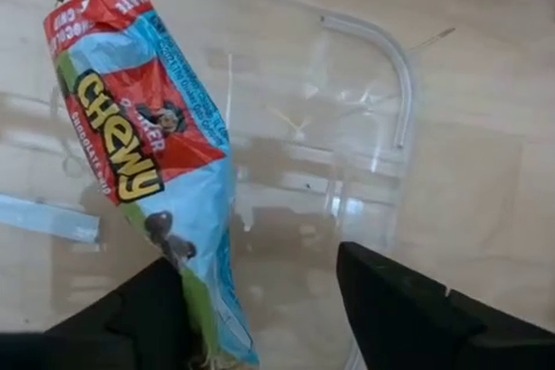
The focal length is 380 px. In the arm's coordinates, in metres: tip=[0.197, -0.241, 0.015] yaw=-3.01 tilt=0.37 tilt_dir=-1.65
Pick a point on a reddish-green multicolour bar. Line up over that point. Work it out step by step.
Reddish-green multicolour bar: pixel (150, 155)
Where the gripper would land: (257, 245)
Error right in the picture ≈ -0.029 m
Error up in the picture ≈ 0.025 m
Picture right, in the arm's axes = (cos(yaw), sin(yaw)) = (cos(-3.01), sin(-3.01)) = (-0.991, -0.131)
Picture up, in the arm's axes = (-sin(yaw), cos(yaw)) = (0.131, -0.991)
Move = error right * picture right + error up * picture up = -0.029 * (-0.991, -0.131) + 0.025 * (0.131, -0.991) = (0.032, -0.021) m
Target = tip + move = (0.197, -0.241) + (0.032, -0.021) = (0.229, -0.262) m
Distance to move = sqrt(0.032^2 + (-0.021)^2) = 0.038 m
Already lined up (within 0.02 m)? 0.038 >= 0.02, so no
